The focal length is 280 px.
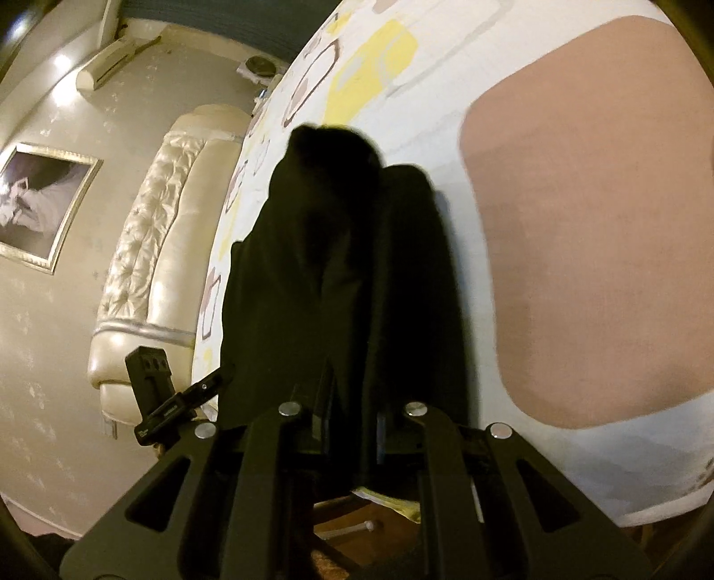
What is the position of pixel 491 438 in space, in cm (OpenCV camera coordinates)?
(3.8, 4.3, 6.4)

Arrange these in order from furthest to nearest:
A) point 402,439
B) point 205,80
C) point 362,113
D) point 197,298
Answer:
point 205,80, point 197,298, point 362,113, point 402,439

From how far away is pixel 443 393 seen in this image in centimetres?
10.2

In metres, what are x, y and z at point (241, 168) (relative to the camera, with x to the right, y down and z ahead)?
(-0.536, -0.556, 1.105)

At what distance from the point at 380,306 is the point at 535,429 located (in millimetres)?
78

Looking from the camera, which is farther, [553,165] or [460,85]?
[460,85]

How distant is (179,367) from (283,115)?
3.363 ft

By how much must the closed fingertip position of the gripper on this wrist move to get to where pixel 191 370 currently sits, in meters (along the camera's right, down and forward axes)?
(-0.701, 0.305, 0.842)

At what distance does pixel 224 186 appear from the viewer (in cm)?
130.7

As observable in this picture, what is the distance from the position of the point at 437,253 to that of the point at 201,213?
1.42 metres

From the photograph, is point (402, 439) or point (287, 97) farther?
point (287, 97)

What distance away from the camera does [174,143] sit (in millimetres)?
1281

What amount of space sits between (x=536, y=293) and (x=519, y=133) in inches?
3.22

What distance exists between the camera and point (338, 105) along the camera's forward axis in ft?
1.02

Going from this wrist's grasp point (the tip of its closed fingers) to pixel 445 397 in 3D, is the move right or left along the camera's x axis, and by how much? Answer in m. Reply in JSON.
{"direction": "right", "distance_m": 0.034}

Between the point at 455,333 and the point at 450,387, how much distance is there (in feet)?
0.07

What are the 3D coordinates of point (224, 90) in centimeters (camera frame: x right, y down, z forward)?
(-119.6, -178.3, 177.7)

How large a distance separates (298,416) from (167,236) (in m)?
1.41

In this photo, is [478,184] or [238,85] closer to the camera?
[478,184]

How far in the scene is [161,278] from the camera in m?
1.03

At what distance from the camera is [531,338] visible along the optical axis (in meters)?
0.09

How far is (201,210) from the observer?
1209 mm

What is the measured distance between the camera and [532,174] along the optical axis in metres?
0.10

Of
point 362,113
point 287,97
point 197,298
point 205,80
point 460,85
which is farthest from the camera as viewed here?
point 205,80

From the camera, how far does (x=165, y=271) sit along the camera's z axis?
1045mm

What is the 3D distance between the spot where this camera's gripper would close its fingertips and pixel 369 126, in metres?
0.21

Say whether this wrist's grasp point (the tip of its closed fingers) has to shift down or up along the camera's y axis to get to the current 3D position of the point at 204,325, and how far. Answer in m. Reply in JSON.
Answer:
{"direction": "down", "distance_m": 0.096}
